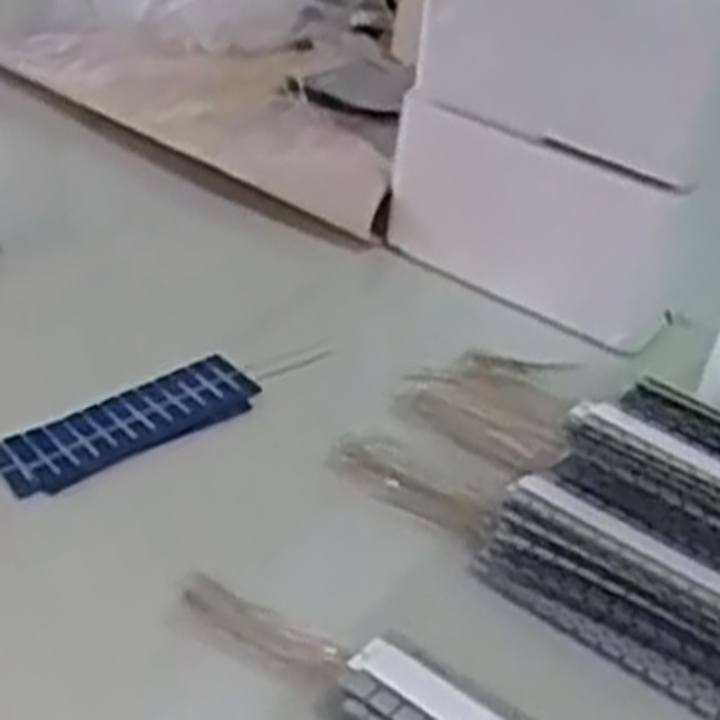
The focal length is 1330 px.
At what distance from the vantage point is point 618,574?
1.815 feet

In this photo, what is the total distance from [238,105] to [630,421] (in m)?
0.42

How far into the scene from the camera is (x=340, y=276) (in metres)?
0.79

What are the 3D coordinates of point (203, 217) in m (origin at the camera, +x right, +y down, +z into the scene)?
(-0.094, -0.086, 0.802)

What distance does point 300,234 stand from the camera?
80.6 centimetres

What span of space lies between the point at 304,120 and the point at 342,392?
267 millimetres

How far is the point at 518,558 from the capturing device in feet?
1.89

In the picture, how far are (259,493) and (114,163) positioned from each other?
322mm

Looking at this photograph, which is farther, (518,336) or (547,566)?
(518,336)

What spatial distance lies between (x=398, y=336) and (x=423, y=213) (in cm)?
9.5

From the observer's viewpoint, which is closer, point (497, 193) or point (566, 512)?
point (566, 512)

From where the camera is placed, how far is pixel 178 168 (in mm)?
842

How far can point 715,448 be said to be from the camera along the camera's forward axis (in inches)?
24.34

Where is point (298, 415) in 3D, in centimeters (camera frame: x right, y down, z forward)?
(-3.1, 2.8, 66.5)

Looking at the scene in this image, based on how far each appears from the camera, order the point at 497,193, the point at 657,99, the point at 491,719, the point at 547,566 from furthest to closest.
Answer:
the point at 497,193, the point at 657,99, the point at 547,566, the point at 491,719

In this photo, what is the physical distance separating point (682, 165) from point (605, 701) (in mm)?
295

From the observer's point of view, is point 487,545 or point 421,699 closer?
point 421,699

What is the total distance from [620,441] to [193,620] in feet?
0.68

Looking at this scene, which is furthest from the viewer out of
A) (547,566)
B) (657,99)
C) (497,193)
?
(497,193)

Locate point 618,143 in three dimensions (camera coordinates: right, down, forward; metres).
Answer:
(0.140, -0.117, 0.724)

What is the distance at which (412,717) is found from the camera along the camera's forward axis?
490 millimetres

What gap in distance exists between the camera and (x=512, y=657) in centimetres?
56.4

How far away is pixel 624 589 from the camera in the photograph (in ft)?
1.81
